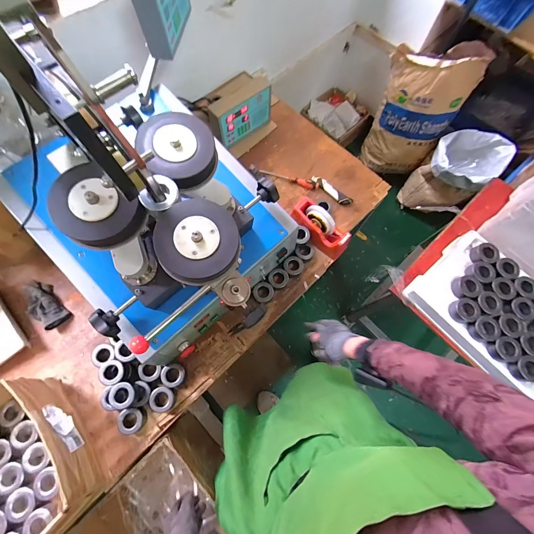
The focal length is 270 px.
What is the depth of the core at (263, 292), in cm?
82.0
